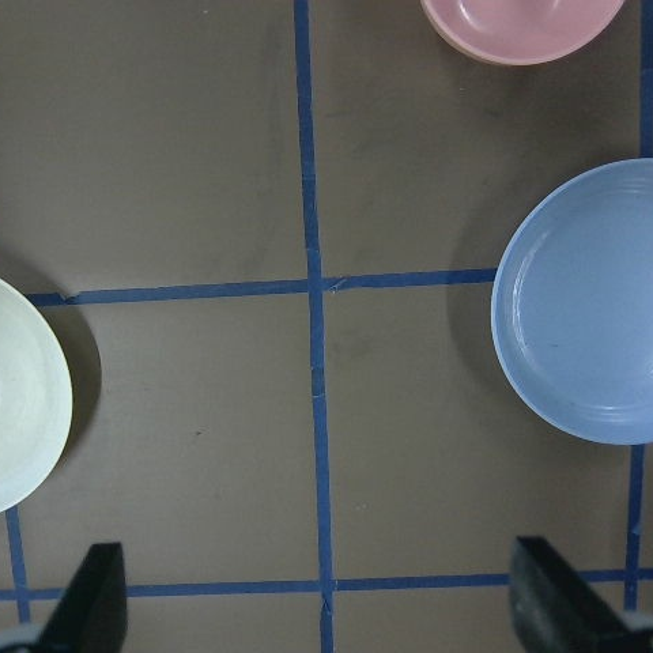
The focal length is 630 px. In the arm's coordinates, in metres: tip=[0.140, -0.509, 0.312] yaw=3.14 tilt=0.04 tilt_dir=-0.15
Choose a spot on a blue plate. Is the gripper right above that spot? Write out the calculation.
Blue plate: pixel (595, 302)
Where the gripper would land: (298, 358)
Error right in the image: about 0.216 m
Error up in the image: about 0.037 m
Image right, in the arm's axes = (cos(yaw), sin(yaw)) = (cos(3.14), sin(3.14)) = (-1.000, 0.002)
Image up, in the arm's axes = (-sin(yaw), cos(yaw)) = (-0.002, -1.000)
Move = error right * image right + error up * image up = 0.216 * (-1.000, 0.002) + 0.037 * (-0.002, -1.000) = (-0.216, -0.037) m
New position = tip + move = (0.140, -0.509) + (-0.216, -0.037) = (-0.076, -0.546) m
Distance to move = sqrt((-0.216)^2 + (-0.037)^2) = 0.219 m
Lined up (within 0.02 m)? 0.219 >= 0.02, so no
